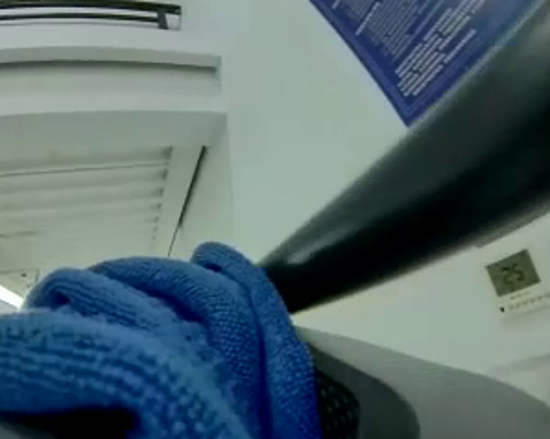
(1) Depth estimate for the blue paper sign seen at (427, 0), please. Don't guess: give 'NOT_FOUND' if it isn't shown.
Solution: 0.34 m
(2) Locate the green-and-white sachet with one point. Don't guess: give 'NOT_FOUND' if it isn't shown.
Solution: NOT_FOUND
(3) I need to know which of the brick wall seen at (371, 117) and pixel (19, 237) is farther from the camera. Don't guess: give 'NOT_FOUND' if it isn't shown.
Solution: NOT_FOUND
